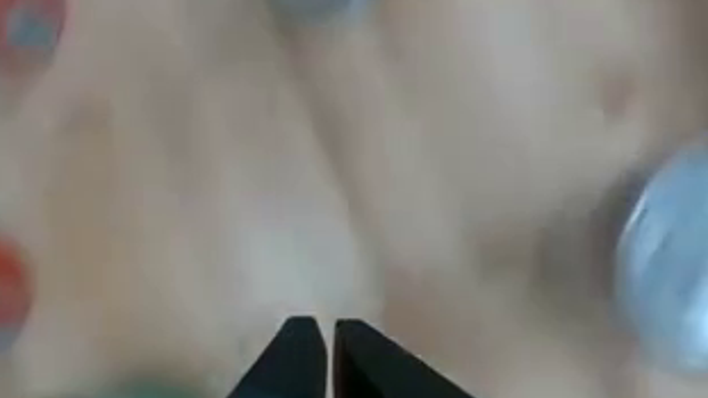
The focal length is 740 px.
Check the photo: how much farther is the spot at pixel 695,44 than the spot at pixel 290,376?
24.8 cm.
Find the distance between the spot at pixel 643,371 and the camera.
31.9 cm.
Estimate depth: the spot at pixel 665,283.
20.5 cm.
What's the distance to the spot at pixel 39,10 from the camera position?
33.3 cm.
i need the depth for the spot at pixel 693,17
33.1 cm.
